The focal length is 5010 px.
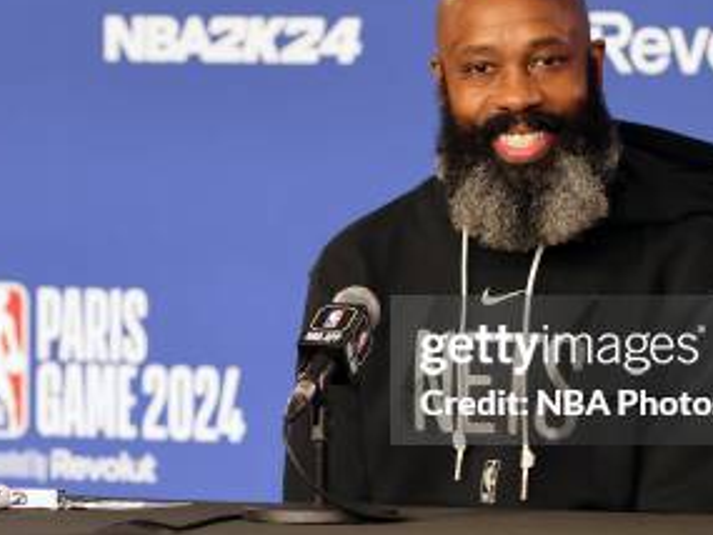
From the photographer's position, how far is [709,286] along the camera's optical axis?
756 centimetres

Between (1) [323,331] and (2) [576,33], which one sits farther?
(2) [576,33]

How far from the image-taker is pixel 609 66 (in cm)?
1033

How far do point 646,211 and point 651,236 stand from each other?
6cm

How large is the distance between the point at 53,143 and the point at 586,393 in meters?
3.70

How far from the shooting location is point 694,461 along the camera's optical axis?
7.07 m

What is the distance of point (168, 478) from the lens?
35.5 ft

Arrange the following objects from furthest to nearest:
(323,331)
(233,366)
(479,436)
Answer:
(233,366) > (479,436) > (323,331)

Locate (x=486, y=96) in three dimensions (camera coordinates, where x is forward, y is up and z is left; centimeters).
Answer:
(788, 27, -20)

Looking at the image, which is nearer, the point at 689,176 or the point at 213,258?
the point at 689,176

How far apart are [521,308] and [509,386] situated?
19 cm

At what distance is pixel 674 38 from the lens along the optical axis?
406 inches

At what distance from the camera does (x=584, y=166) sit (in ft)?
25.3

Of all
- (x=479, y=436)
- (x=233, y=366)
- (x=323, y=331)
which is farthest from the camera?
(x=233, y=366)

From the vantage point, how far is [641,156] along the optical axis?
8067 mm

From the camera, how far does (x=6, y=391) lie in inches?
432

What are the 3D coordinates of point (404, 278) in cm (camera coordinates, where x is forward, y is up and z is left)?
(796, -2, -8)

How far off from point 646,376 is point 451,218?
62 cm

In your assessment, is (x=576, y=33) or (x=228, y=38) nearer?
(x=576, y=33)

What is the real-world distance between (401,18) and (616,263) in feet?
9.77

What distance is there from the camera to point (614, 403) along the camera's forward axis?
24.2 feet

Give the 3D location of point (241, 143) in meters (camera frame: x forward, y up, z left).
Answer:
(10.84, 0.27, 0.25)

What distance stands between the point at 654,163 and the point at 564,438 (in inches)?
31.6
